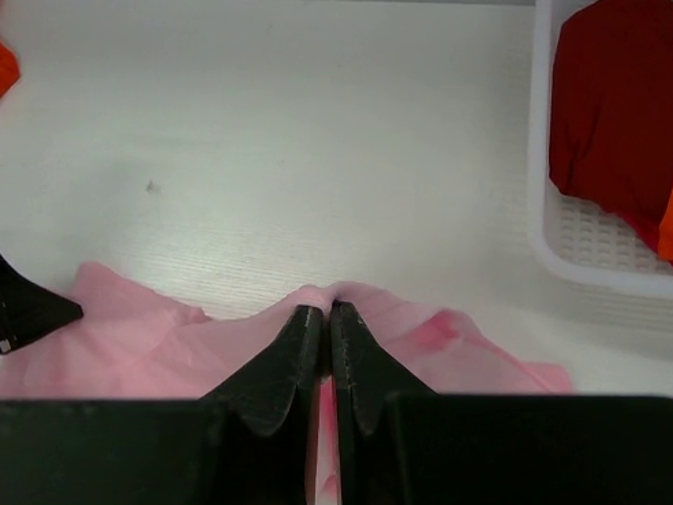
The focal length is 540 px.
| pixel (205,260) depth estimate | 53.4 cm |
| pixel (378,111) range from camera | 56.1 cm |
| Euclidean distance pixel (492,68) to pixel (48,418) | 59.2 cm |
| range pixel (94,380) to pixel (15,199) | 23.4 cm |
| closer: pixel (371,393) or pixel (492,68) | pixel (371,393) |
| distance from camera to pixel (15,199) | 58.6 cm |
| pixel (94,380) z-depth | 50.7 cm |
